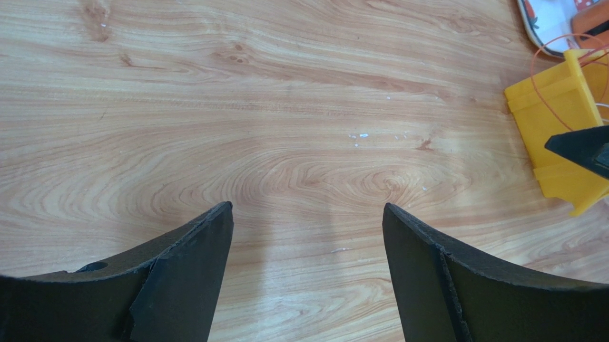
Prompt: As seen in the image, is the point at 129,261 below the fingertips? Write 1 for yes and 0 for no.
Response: 1

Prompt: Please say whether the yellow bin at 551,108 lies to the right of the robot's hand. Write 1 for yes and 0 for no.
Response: 1

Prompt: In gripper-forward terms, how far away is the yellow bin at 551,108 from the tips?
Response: 8.0 in

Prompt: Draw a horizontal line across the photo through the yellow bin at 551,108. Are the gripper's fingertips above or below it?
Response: below

